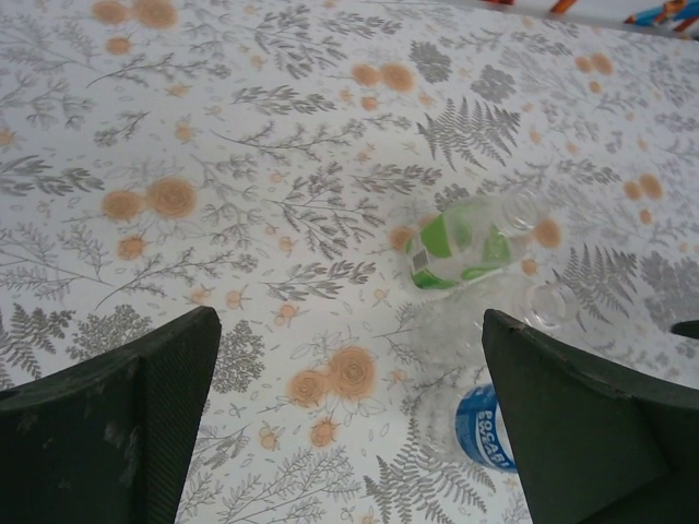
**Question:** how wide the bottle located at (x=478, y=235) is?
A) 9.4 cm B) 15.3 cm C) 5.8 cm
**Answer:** C)

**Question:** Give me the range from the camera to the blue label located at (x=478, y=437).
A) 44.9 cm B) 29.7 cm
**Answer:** B)

